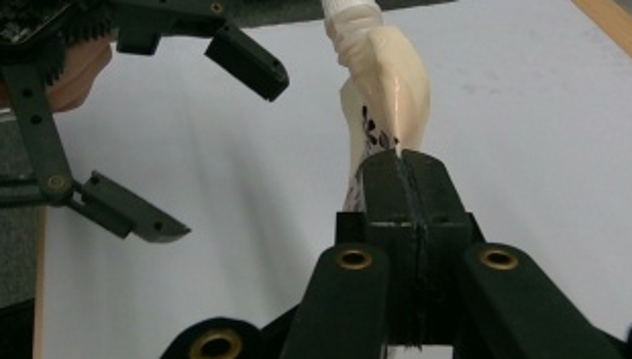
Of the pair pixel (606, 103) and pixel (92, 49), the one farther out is pixel (606, 103).
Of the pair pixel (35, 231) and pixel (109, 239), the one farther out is pixel (35, 231).
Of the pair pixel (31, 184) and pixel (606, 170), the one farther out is pixel (606, 170).
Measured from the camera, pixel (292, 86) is 14 inches away.
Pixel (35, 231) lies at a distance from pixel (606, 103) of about 44 inches.
